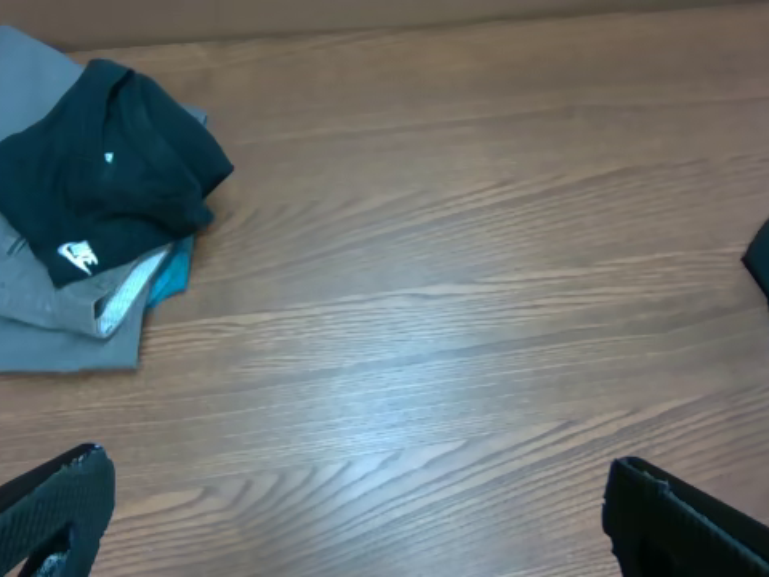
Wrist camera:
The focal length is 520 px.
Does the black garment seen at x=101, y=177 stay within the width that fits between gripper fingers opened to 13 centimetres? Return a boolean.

False

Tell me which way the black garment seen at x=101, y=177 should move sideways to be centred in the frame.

Right

